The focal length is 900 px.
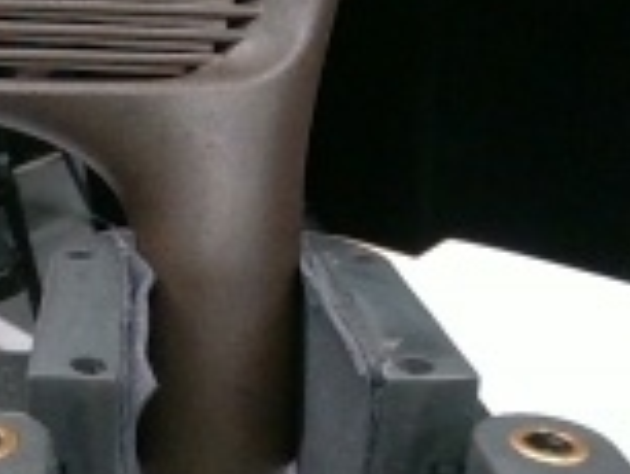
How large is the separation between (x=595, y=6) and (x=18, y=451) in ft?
3.496

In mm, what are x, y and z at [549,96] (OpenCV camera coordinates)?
(262, -159, 1115)

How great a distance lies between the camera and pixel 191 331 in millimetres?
92

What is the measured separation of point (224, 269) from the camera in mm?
92

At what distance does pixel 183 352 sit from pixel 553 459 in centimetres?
3.7

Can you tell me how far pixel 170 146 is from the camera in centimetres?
8.9

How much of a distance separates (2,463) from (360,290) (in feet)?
0.137

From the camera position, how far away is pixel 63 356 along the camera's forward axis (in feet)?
0.247

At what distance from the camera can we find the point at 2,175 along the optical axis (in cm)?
113.5

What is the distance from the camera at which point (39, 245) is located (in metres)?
2.082

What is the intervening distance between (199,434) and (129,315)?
16 millimetres

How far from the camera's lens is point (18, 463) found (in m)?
0.066

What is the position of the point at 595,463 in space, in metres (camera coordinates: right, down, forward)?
(0.021, 0.018, 0.074)

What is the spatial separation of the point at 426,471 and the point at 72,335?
33 millimetres

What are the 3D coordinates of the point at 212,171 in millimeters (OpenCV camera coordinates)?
(-11, -7, 90)

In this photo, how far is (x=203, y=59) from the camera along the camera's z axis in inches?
3.57

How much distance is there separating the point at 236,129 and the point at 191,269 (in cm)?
1.5

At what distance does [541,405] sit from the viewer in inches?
17.10
